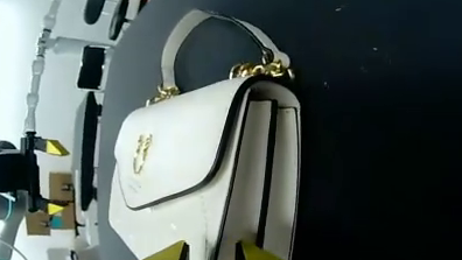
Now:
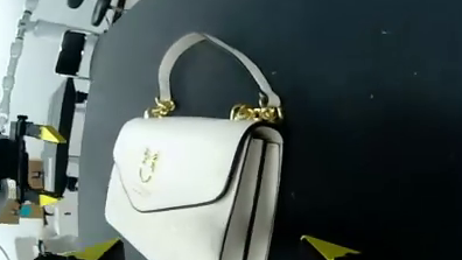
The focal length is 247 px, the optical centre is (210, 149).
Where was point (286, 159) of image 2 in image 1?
moved
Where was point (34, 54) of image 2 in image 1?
[56, 70]
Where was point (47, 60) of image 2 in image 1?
[69, 75]
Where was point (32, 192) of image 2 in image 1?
[41, 201]
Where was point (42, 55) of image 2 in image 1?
[64, 71]
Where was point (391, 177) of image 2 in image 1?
[355, 173]
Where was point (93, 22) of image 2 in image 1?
[111, 36]
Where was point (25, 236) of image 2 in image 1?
[57, 246]
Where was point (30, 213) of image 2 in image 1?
[61, 225]
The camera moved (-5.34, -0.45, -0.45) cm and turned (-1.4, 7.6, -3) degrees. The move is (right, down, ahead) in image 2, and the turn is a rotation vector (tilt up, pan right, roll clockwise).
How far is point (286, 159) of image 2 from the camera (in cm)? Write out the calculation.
In image 1: it moved, so can't triangulate
Depth ≈ 17.9 cm
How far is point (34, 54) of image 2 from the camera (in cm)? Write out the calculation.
In image 1: (56, 70)
Lens distortion: too large to triangulate
Depth ≈ 209.9 cm
